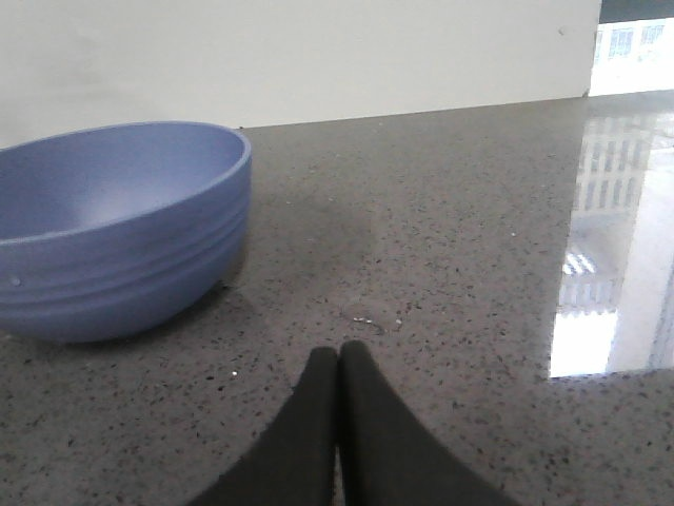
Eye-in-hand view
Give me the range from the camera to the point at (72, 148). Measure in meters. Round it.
About 0.31 m.
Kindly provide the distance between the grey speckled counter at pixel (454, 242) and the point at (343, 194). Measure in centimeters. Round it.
About 11 cm.
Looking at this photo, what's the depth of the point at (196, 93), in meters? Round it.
About 0.54 m.
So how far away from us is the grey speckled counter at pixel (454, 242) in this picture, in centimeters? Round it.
About 30 cm.
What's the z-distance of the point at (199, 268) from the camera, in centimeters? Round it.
About 22 cm.
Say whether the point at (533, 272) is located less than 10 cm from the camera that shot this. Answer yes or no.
No.
